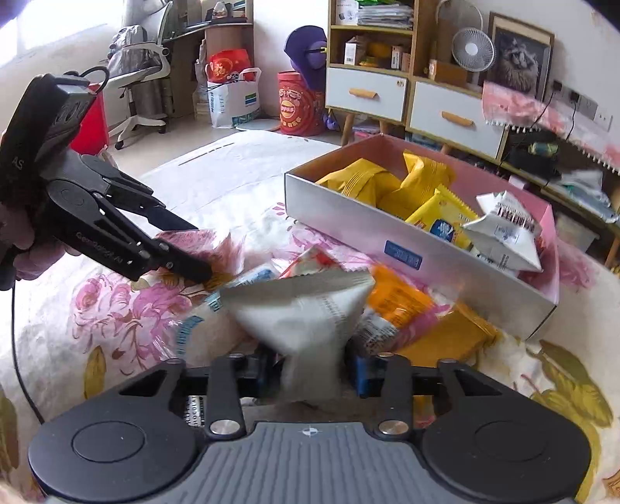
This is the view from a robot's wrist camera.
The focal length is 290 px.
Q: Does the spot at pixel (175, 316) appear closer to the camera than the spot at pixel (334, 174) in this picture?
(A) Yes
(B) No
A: (A) Yes
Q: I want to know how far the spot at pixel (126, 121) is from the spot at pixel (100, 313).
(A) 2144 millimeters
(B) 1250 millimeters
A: (A) 2144 millimeters
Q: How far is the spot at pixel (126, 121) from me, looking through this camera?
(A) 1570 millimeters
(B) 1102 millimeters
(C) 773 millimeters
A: (A) 1570 millimeters
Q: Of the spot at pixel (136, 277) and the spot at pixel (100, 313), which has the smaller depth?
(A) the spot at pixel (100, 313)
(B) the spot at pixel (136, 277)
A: (B) the spot at pixel (136, 277)
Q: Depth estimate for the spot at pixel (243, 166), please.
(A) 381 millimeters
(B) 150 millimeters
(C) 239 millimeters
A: (A) 381 millimeters
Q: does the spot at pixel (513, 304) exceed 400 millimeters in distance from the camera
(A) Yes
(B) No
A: (B) No
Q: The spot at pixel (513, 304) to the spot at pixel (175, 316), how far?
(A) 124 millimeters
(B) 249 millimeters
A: (B) 249 millimeters
